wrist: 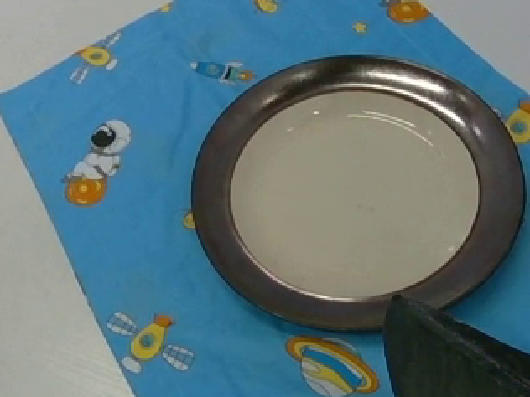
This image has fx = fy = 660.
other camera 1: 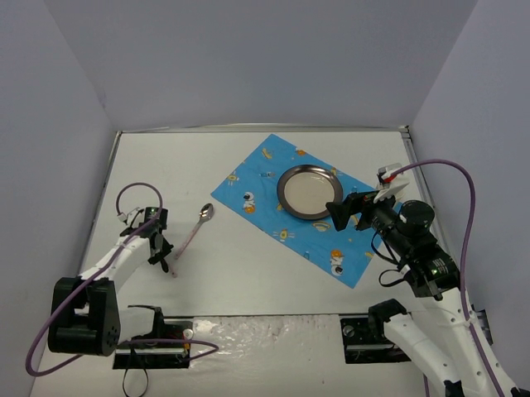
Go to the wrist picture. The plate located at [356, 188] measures 221 mm across.
